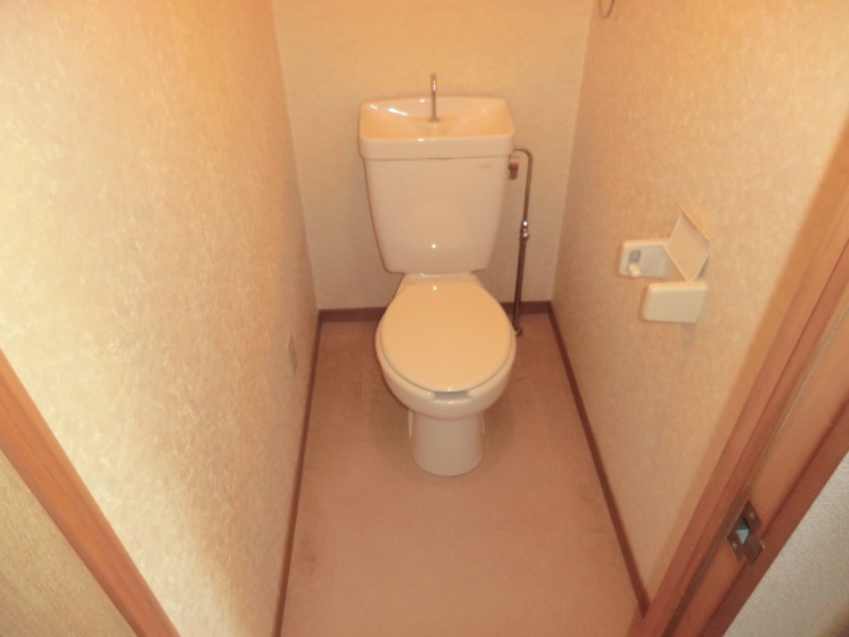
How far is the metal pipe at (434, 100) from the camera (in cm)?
152.7
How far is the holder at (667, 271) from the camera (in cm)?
106.7
